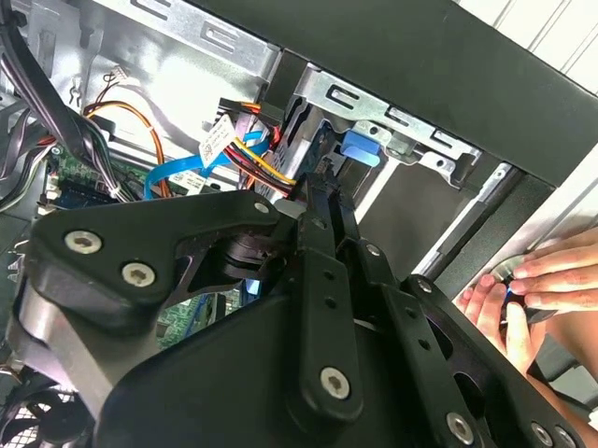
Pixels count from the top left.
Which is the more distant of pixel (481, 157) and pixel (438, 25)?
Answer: Pixel (481, 157)
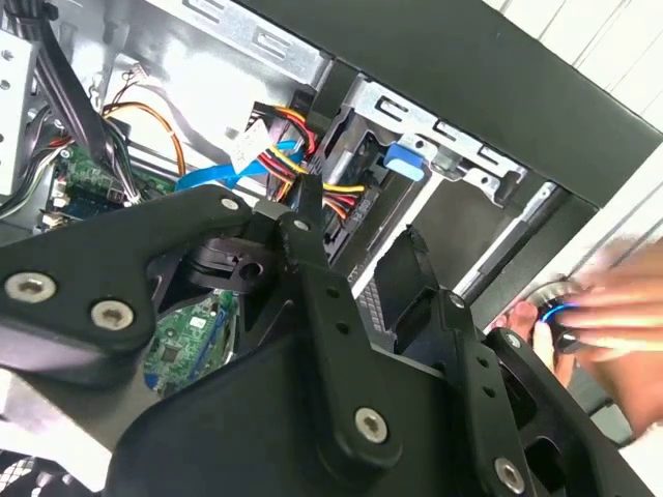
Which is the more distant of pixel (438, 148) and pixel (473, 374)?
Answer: Pixel (438, 148)
